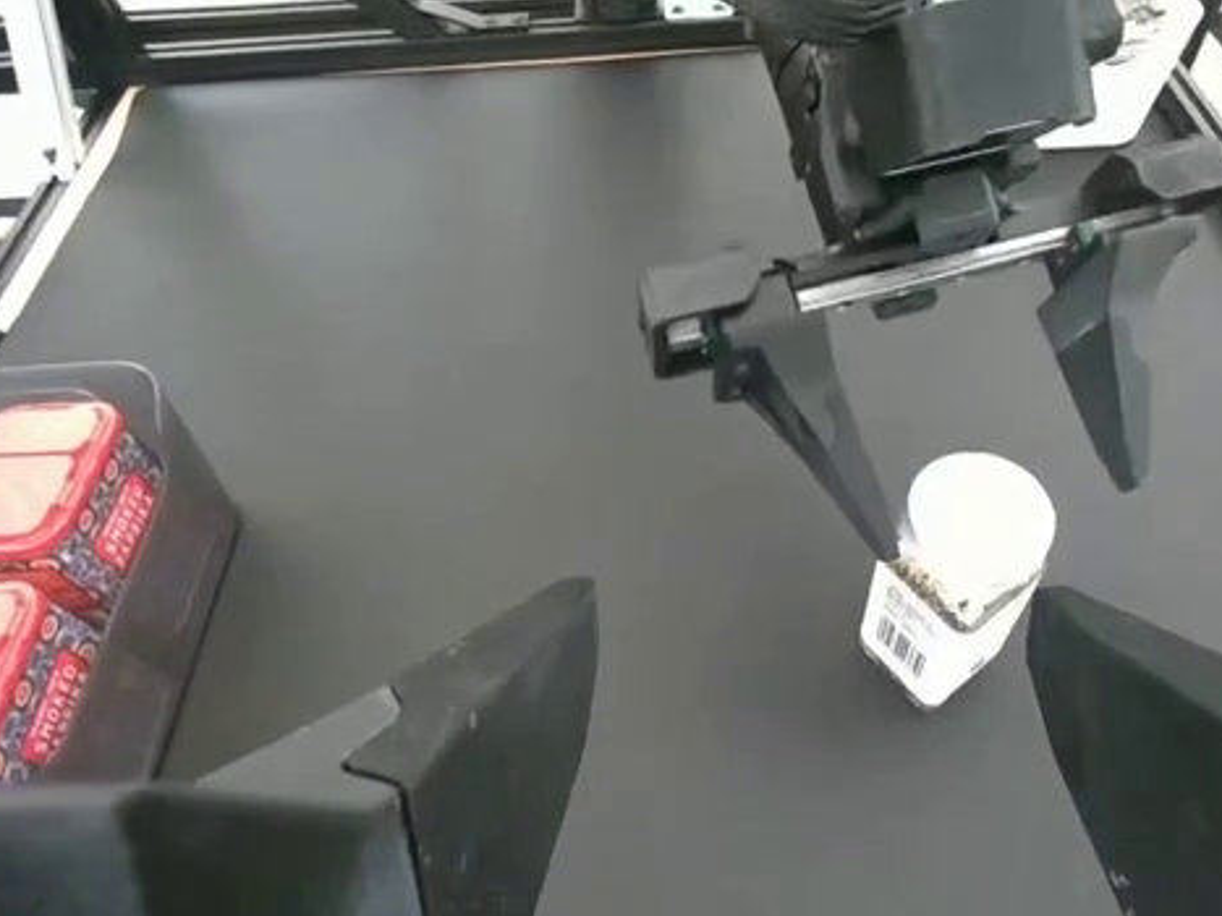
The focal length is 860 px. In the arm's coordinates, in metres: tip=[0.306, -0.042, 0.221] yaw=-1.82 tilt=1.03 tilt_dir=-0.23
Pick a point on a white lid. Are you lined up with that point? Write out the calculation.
White lid: pixel (979, 506)
Spot straight below the gripper: below the picture
Offset right in the picture ≈ 0.057 m
Offset up in the picture ≈ 0.100 m
Picture right, in the arm's axes = (cos(yaw), sin(yaw)) = (cos(-1.82), sin(-1.82)) = (-0.247, -0.969)
Picture up, in the arm's axes = (-sin(yaw), cos(yaw)) = (0.969, -0.247)
Move = offset right * picture right + offset up * picture up = 0.057 * (-0.247, -0.969) + 0.100 * (0.969, -0.247) = (0.083, -0.080) m
New position = tip + move = (0.306, -0.042) + (0.083, -0.080) = (0.389, -0.122) m
Length of the move = sqrt(0.083^2 + (-0.080)^2) = 0.115 m
Lined up (within 0.02 m)? 0.115 >= 0.02, so no
